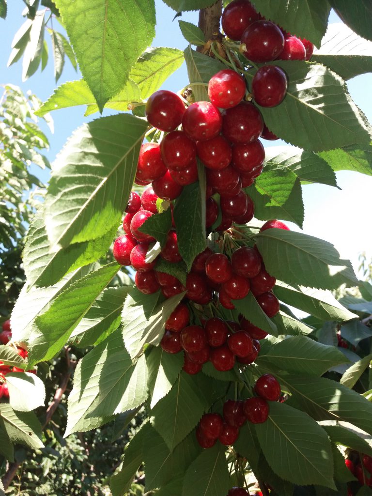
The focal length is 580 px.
I'd like the distance from the camera to the point at (300, 75).
A. 35.6 cm
B. 227.6 cm
C. 122.6 cm
D. 66.1 cm
A
What is the distance between the camera and the cherry near (262, 41)?
A. 71.3 cm
B. 16.6 cm
C. 34.4 cm
C
The point at (98, 402) is it farther from camera than the green leaf near (96, 179)?
A. No
B. Yes
B
What is the depth value of the point at (114, 44)?
A. 18.9 cm
B. 11.8 cm
C. 30.5 cm
D. 7.3 cm
C
Guess how far the point at (229, 177) is from the lens.
A. 35.3 cm
B. 22.7 cm
A
Report the point-to-point distance between the green leaf near (96, 179) and the cherry near (262, 41).
A. 12.8 cm
B. 2.5 cm
C. 7.4 cm
D. 4.3 cm
A
